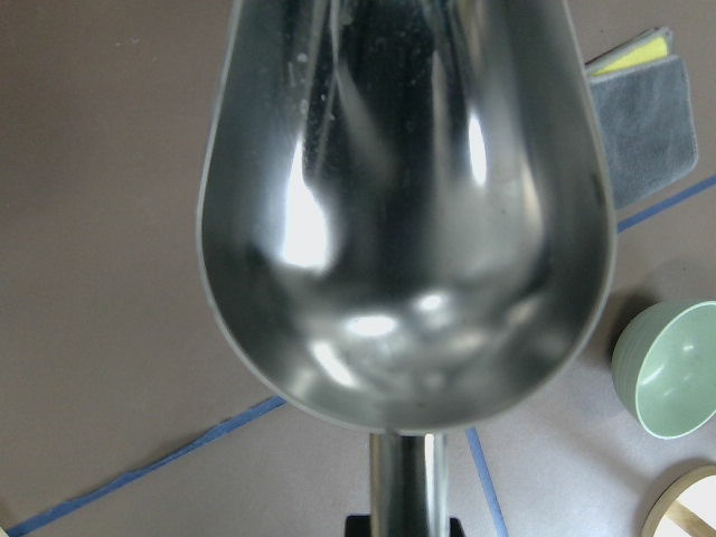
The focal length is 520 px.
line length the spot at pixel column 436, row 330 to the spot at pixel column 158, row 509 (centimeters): 35.7
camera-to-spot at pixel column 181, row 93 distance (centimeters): 31.4
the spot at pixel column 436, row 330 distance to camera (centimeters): 11.1
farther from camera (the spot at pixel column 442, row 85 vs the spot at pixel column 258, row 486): spot at pixel column 258, row 486
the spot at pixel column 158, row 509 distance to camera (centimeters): 38.1
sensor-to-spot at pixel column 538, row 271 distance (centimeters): 11.3
